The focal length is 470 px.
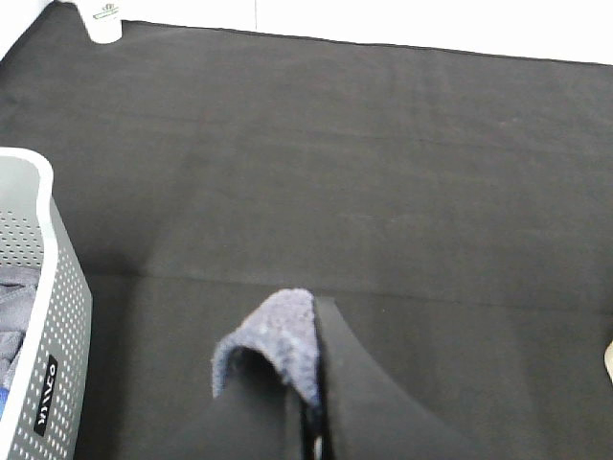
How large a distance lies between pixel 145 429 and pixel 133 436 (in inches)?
0.43

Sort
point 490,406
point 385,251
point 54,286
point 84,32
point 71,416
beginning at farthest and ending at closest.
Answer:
1. point 84,32
2. point 385,251
3. point 490,406
4. point 71,416
5. point 54,286

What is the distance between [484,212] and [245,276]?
34.4 centimetres

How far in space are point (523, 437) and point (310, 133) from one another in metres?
0.49

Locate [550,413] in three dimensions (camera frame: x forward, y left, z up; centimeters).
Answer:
(48.0, -24.7, -20.6)

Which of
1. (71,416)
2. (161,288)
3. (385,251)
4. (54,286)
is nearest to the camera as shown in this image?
(54,286)

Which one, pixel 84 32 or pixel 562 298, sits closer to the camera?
pixel 562 298

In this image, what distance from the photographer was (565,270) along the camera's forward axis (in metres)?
0.60

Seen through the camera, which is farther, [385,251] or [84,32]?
[84,32]

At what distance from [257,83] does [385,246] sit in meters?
0.40

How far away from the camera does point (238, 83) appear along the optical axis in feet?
2.74

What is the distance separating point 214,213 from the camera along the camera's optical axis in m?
0.63

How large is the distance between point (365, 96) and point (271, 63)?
0.631ft

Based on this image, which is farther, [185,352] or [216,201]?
[216,201]

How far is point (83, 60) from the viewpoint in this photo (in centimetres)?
85.0

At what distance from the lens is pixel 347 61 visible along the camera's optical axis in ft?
2.97

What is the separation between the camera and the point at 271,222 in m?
0.63

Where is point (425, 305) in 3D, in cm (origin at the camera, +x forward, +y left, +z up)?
(55.6, -14.2, -11.3)

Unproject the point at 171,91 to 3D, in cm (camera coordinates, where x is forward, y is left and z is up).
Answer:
(80.7, 22.6, 20.0)

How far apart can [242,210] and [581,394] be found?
441 millimetres

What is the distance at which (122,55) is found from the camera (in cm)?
87.4

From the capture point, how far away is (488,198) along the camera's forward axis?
2.232 feet

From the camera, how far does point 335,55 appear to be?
92.3 cm
